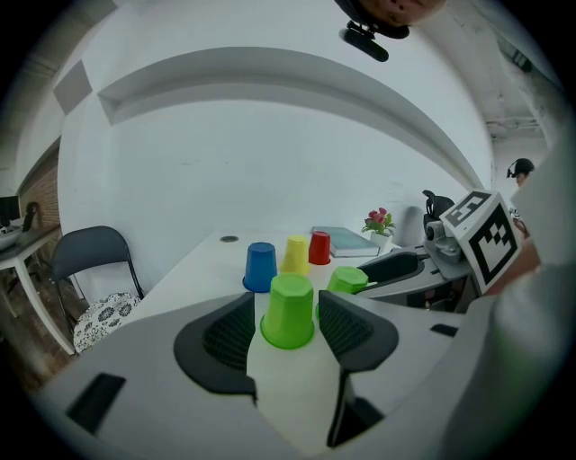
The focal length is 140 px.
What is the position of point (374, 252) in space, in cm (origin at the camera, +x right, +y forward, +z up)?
(29.1, 40.3, -8.0)

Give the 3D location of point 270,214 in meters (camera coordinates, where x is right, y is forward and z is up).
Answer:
(-0.071, 0.571, 0.058)

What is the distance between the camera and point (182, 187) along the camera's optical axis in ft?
1.562

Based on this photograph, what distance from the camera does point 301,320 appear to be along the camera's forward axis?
13.2cm

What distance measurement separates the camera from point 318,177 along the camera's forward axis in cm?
56.2

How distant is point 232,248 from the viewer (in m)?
0.403

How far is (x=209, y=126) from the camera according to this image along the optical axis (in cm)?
43.2

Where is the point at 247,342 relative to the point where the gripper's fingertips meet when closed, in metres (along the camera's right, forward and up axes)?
(-0.042, -0.016, -0.045)

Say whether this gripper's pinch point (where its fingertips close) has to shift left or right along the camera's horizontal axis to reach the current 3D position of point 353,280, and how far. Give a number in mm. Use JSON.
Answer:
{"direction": "right", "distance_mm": 72}

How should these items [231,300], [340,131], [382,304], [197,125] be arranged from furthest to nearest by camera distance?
[340,131]
[197,125]
[231,300]
[382,304]

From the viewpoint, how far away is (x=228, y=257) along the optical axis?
0.346 metres

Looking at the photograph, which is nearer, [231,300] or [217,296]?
[231,300]

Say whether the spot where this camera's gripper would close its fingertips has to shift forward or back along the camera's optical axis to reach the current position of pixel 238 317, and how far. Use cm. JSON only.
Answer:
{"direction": "back", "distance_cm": 2.3}

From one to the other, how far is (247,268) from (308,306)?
5.32 inches

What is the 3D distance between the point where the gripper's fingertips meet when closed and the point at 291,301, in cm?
2.7

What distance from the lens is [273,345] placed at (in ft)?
0.447

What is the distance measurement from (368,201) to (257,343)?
0.731m

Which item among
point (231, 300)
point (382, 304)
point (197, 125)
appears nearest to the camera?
point (382, 304)

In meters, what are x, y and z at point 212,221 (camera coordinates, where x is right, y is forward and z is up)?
(-0.316, 0.536, 0.028)

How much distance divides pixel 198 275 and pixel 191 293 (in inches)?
2.32

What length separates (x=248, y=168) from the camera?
1.665 ft

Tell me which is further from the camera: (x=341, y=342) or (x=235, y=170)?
(x=235, y=170)

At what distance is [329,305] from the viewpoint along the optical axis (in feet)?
0.312

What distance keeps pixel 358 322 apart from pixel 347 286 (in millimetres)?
90

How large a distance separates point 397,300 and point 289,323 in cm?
11.3

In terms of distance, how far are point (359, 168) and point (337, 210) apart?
236mm
